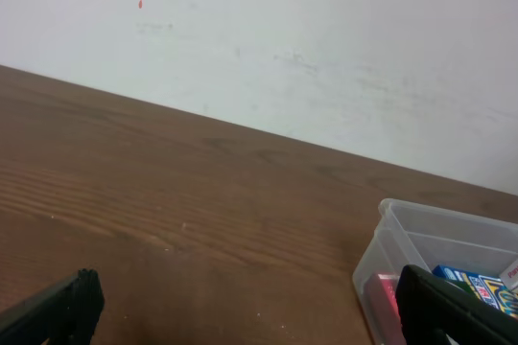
Taken left-right from the claw, the container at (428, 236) is located 20 centimeters right.
Counting only the direction the gripper points, the container is ahead of the jaw tips by 19 centimeters.
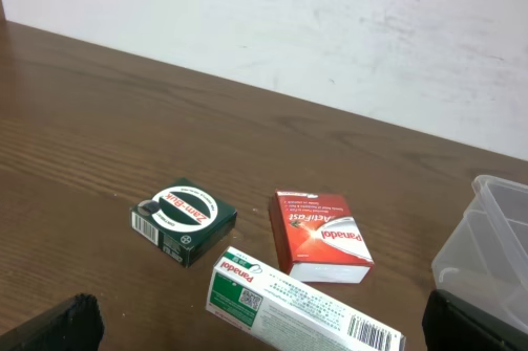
Taken left-right from the claw, the red box at (320, 245) is located 5 centimeters right.
Counting only the direction the gripper points, the red box at (320, 245) is ahead of the jaw tips by 16 centimeters.
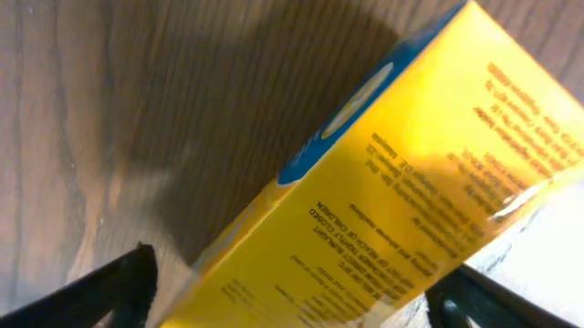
Taken left-right from the claw, the yellow box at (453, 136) is located 3 centimeters right.
